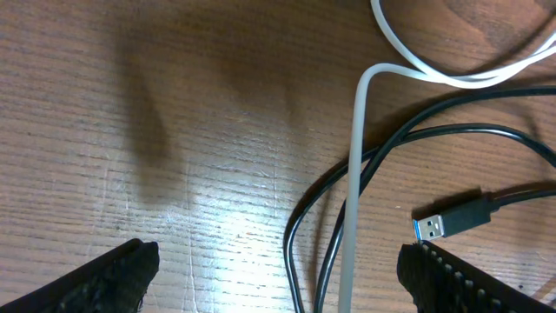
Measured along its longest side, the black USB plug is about 46 millimeters.
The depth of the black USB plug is 142 millimeters.
